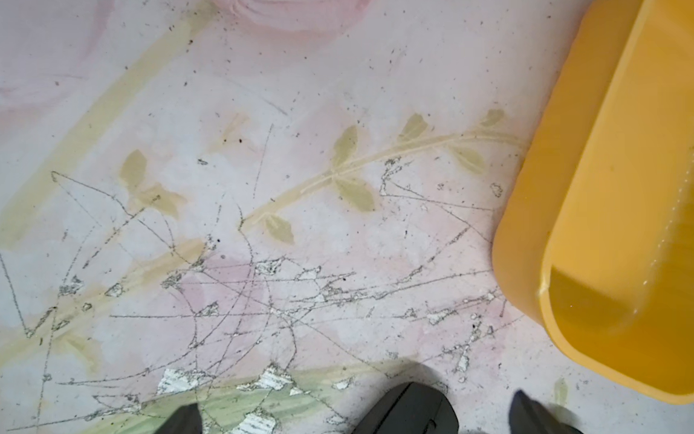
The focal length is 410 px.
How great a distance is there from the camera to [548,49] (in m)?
0.27

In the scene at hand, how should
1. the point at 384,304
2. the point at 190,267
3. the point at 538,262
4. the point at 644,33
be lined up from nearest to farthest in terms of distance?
the point at 538,262
the point at 190,267
the point at 384,304
the point at 644,33

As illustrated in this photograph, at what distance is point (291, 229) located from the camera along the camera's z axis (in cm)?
23.8

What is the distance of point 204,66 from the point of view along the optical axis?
219 mm

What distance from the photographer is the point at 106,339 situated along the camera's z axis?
221 mm

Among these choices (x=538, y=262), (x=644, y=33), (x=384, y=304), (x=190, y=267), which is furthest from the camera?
(x=644, y=33)

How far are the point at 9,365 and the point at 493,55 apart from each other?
31.6cm

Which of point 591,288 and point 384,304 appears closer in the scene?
point 384,304

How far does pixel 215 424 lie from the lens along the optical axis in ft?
0.78

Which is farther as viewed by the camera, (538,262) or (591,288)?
(591,288)

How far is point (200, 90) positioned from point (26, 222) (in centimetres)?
10.4

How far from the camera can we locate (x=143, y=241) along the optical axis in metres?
0.22

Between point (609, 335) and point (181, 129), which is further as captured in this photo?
point (609, 335)

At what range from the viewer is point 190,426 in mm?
92

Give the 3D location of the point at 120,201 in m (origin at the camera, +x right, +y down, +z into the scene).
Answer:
(-0.118, -0.008, 0.216)

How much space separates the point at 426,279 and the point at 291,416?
11.3 centimetres

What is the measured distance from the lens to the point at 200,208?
0.739ft

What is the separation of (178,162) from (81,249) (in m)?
0.06

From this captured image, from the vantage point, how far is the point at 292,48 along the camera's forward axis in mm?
228

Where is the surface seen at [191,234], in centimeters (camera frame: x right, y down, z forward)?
(-8.5, 0.8, 22.6)

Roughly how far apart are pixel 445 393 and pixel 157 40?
26.3 cm

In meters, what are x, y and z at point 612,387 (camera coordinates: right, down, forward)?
(0.201, 0.121, 0.306)

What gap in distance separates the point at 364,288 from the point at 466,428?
121mm
